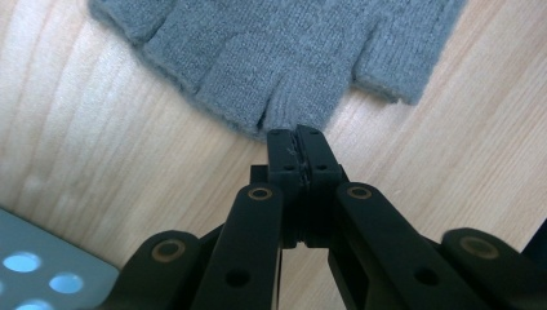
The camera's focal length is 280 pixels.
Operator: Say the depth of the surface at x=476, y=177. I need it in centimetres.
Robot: 12.8 cm from the camera.
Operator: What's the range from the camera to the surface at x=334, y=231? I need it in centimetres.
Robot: 8.4 cm.
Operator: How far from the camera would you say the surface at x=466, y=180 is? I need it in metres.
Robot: It's roughly 0.128 m from the lens.
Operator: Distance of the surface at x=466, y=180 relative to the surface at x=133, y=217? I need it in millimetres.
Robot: roughly 147 mm
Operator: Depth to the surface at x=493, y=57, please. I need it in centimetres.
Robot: Somewhere near 12.2 cm.
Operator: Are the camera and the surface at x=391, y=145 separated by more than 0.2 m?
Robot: no
